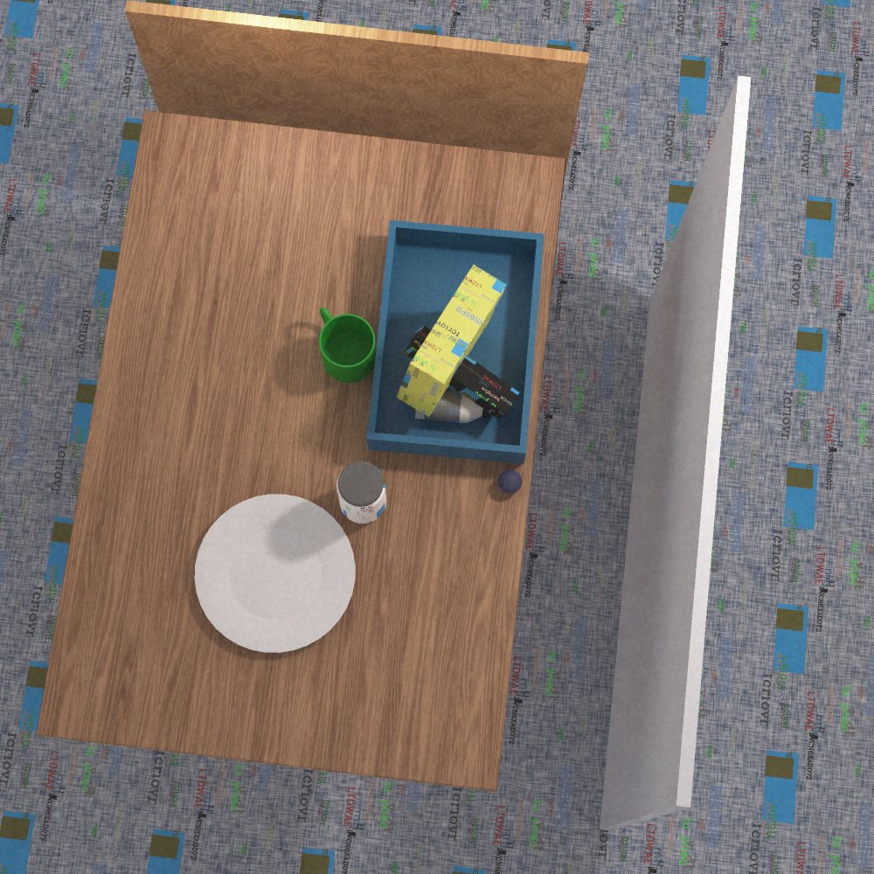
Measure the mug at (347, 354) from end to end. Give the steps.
Real span ≈ 11.3 cm
Opposite edges: (347, 314), (347, 382)
Span in pixels = 382 - 314 = 68 px
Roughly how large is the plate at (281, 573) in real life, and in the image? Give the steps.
Real span ≈ 25.9 cm
Opposite edges: (195, 573), (354, 573)
Span in pixels = 354 - 195 = 159 px
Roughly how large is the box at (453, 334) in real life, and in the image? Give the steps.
Real span ≈ 24.9 cm
Opposite edges: (410, 404), (491, 275)
Span in pixels = √((491 - 410)² + (404 - 275)²) = 152 px
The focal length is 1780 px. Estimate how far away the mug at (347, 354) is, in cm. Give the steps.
Depth = focal length · real span / span in pixels = 1780 · 11.3 / 68 = 295.8 cm
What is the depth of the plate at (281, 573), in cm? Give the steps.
Depth = focal length · real span / span in pixels = 1780 · 25.9 / 159 = 289.9 cm
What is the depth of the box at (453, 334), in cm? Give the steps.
Depth = focal length · real span / span in pixels = 1780 · 24.9 / 152 = 291.6 cm
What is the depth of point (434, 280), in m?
3.03
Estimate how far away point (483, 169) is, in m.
3.08
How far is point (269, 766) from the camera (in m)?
3.54
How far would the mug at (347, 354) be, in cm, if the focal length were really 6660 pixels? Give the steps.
Depth = focal length · real span / span in pixels = 6660 · 11.3 / 68 = 1106.7 cm
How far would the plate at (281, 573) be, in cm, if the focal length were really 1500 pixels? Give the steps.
Depth = focal length · real span / span in pixels = 1500 · 25.9 / 159 = 244.3 cm
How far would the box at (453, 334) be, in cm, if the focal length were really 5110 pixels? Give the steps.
Depth = focal length · real span / span in pixels = 5110 · 24.9 / 152 = 837.1 cm
